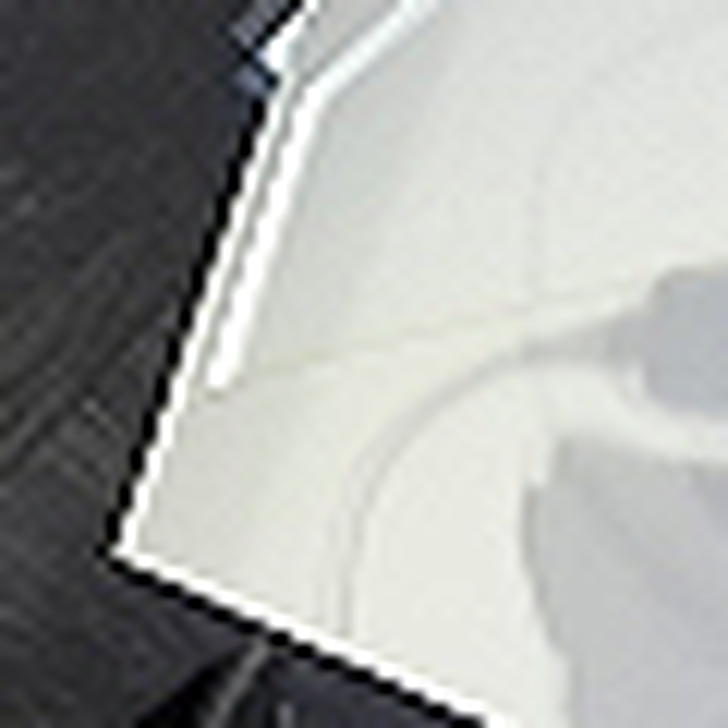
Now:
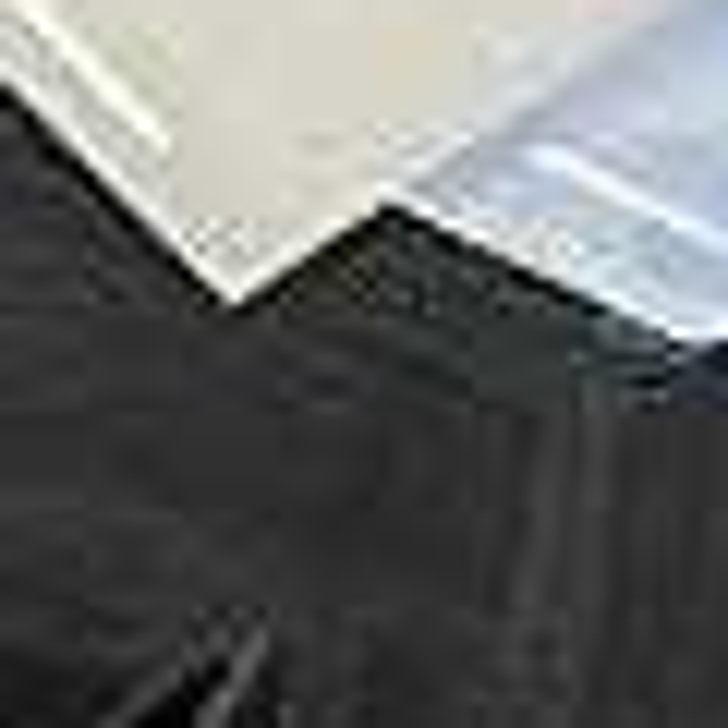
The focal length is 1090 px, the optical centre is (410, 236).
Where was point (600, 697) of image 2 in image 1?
out of view
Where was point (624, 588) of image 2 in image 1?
out of view
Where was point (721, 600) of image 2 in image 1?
out of view
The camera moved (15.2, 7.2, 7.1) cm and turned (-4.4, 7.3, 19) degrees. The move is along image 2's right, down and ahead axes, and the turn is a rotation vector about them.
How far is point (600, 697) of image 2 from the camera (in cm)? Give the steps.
Match in image 1: out of view, so can't triangulate
Estimated depth ≈ 86.9 cm
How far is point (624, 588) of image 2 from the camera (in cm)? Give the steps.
Match in image 1: out of view, so can't triangulate
Estimated depth ≈ 90.7 cm
